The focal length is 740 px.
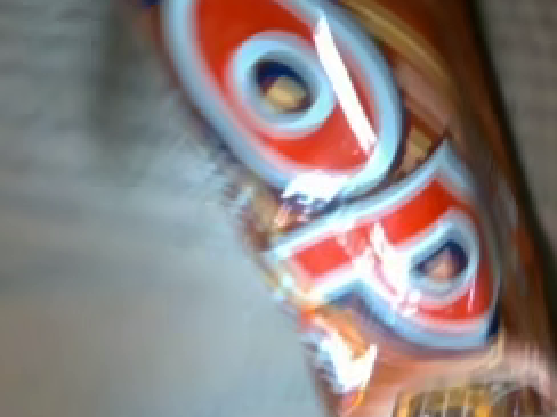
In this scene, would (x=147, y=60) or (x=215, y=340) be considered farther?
(x=215, y=340)

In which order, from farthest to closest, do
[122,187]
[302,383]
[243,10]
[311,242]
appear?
[302,383], [122,187], [311,242], [243,10]

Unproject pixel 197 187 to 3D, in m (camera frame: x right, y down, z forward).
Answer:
(-0.013, -0.004, 0.124)

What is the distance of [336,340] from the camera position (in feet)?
0.365

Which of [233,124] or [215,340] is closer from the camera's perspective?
[233,124]

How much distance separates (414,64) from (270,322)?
0.233 feet

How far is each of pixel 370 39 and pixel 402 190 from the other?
0.068ft

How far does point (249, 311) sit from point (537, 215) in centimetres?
5.5

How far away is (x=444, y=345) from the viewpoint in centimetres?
11.0

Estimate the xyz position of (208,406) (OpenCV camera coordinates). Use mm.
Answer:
(-14, 41, 159)

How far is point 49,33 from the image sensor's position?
0.359 feet

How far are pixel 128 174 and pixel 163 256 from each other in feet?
0.059

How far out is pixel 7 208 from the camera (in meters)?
0.132

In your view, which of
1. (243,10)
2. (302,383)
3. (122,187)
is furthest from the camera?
(302,383)

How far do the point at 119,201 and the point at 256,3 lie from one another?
59mm

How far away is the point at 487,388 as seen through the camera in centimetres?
11.8

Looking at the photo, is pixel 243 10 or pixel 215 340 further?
pixel 215 340

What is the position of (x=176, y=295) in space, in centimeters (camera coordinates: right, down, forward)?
(-1.9, 1.6, 14.0)

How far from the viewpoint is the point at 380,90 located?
0.273 feet

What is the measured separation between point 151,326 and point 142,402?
0.078 feet

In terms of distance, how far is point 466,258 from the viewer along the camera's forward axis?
100mm

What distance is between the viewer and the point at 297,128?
0.286 feet

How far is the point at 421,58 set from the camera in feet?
0.272
